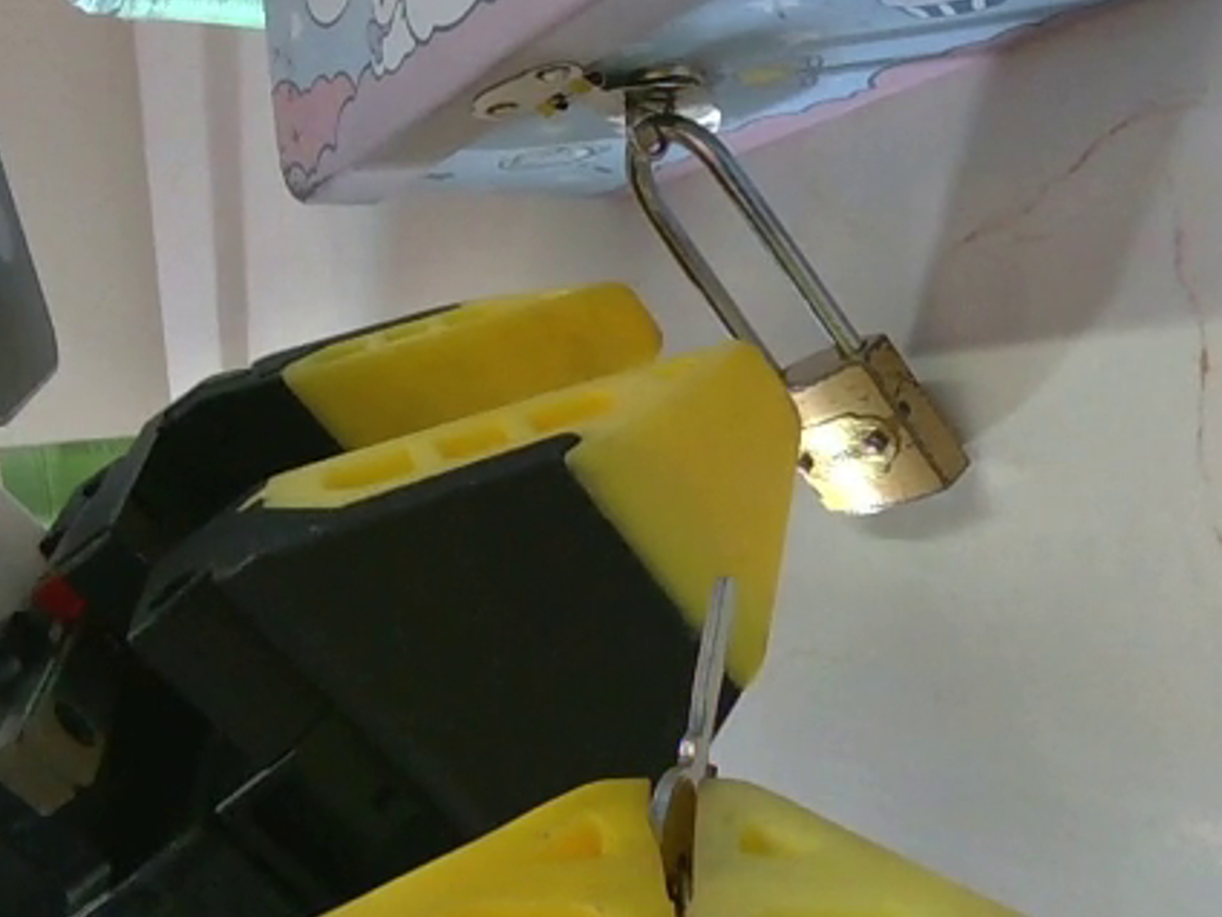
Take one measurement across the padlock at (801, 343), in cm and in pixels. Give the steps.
Physical span ≈ 7.8 cm
Opposite edges: (626, 95), (912, 500)
Span in the image = sqrt((912 - 626)^2 + (500 - 95)^2) = 496 px
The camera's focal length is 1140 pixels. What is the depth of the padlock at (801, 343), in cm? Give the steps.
Distance = focal length * physical span / span in the image = 1140 * 7.8 / 496 = 17.9 cm
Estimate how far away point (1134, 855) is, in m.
0.17
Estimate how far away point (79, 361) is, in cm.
70.7
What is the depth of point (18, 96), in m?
0.70
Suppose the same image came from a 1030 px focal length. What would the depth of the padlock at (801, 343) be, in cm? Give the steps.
Distance = focal length * physical span / span in the image = 1030 * 7.8 / 496 = 16.2 cm
